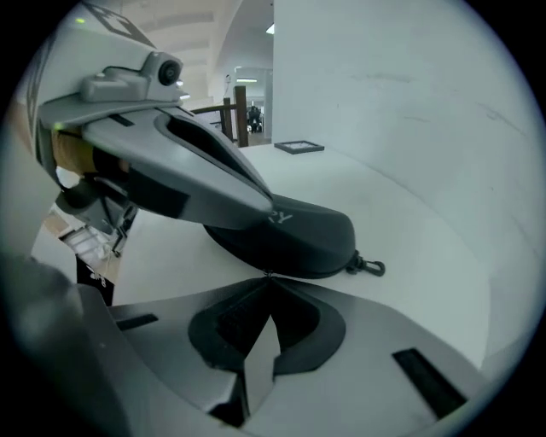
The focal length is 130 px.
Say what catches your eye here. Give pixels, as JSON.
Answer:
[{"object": "glasses case", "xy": [290, 235]}]

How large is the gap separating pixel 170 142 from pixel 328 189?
255 mm

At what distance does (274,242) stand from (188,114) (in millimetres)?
115

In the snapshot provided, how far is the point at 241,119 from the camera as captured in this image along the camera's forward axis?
1649 millimetres

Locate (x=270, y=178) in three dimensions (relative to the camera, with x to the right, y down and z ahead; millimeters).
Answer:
(-3, -79, 271)

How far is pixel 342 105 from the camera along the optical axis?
0.333 m

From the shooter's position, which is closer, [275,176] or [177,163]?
[177,163]

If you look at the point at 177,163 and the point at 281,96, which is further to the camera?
the point at 281,96

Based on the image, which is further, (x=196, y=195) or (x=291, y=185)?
(x=291, y=185)

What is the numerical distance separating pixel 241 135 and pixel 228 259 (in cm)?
216.8

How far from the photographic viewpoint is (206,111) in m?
1.328

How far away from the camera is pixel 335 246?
0.286 feet

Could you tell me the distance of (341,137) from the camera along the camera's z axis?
394 mm

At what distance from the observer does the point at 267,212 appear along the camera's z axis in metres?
0.077

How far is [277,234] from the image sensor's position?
8.5 centimetres

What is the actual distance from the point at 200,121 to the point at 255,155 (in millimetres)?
330

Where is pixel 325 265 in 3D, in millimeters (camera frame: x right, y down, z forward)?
(39, 37, 87)

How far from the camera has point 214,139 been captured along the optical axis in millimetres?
74
